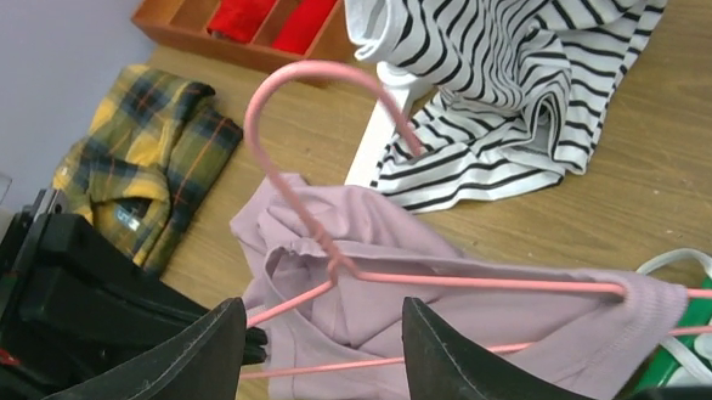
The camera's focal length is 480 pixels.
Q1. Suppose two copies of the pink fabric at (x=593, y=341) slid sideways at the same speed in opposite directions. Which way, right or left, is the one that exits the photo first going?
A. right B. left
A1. A

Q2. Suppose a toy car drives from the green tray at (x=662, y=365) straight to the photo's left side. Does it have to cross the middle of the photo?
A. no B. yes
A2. B

